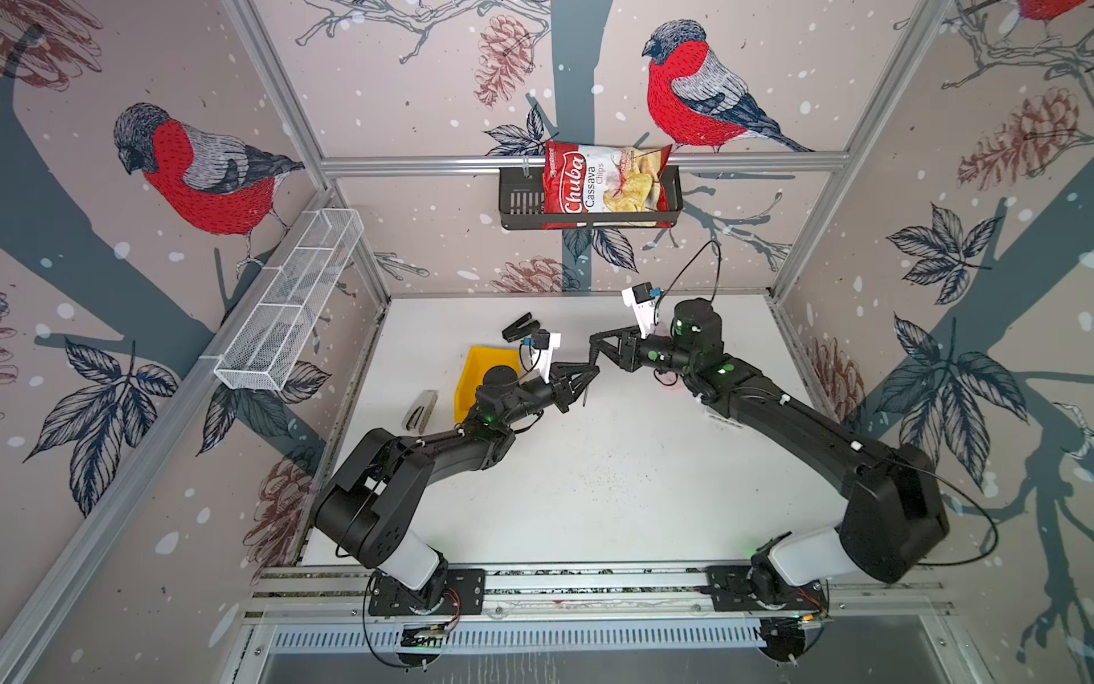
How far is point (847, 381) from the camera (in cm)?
98.1
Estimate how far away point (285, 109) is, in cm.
83.2
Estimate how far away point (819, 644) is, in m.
0.700
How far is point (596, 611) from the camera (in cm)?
73.4
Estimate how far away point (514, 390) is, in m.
0.655
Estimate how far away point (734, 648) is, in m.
0.698
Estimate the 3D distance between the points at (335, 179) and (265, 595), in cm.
86.6
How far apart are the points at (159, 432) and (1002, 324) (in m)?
1.219
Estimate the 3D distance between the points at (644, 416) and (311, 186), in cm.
93.8
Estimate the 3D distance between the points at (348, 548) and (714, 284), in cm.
113.5
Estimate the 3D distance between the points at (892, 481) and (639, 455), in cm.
53.2
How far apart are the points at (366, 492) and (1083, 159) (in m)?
0.973
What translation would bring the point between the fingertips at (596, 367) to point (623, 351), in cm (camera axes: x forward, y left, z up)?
-7.3, -3.9, 3.4
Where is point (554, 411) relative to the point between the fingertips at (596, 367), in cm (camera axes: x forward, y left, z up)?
20.2, 8.4, -12.2
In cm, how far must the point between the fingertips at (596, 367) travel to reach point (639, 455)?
26.4
